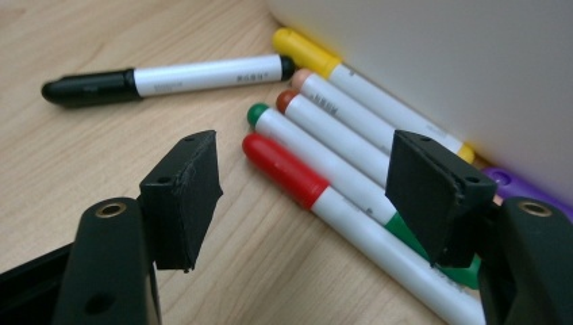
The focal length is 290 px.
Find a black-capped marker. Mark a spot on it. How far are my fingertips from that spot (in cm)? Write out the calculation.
Where the fingertips would meet: at (299, 149), depth ≈ 10.8 cm
Black-capped marker: at (100, 88), depth ≈ 15.1 cm
Forward = object depth - fingertip depth = 15.1 - 10.8 = 4.3 cm
Right of the fingertips ≈ -10.1 cm
Down from the fingertips ≈ -3.4 cm
Straight-line distance = sqrt(forward^2 + right^2 + down^2) = sqrt(4.3^2 + (-10.1)^2 + (-3.4)^2) = 11.5 cm
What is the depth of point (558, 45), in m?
0.100
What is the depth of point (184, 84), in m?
0.162
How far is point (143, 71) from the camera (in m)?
0.157
